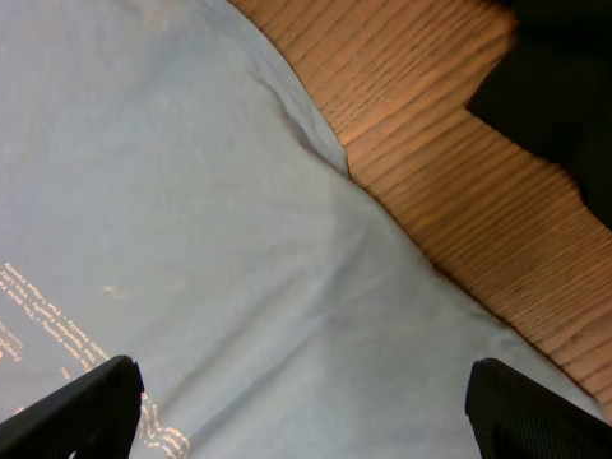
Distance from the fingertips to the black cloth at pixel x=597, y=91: 21.3 cm.
